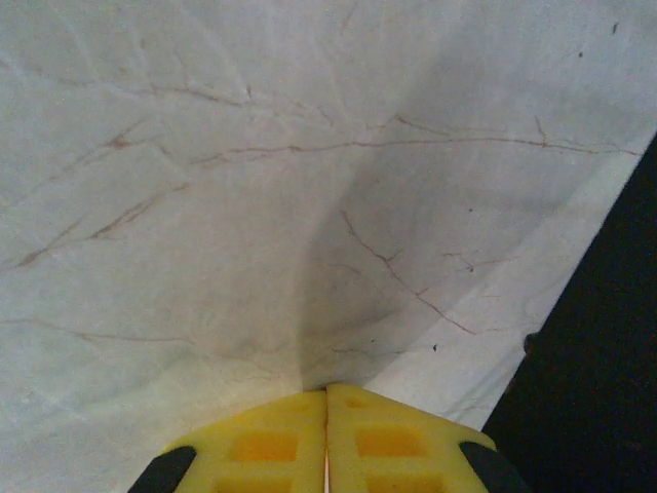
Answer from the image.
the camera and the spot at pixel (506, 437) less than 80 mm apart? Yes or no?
No.

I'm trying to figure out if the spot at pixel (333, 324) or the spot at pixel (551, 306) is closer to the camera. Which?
The spot at pixel (333, 324).

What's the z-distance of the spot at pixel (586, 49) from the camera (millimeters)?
71 mm.

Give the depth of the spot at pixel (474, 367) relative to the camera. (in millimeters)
115 mm.

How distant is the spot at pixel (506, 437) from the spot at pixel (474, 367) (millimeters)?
44 mm.

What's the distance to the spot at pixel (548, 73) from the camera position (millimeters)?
70 mm.

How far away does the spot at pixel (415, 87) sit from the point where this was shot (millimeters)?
60 mm.

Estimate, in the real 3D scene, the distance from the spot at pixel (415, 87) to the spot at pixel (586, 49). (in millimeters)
37 mm.

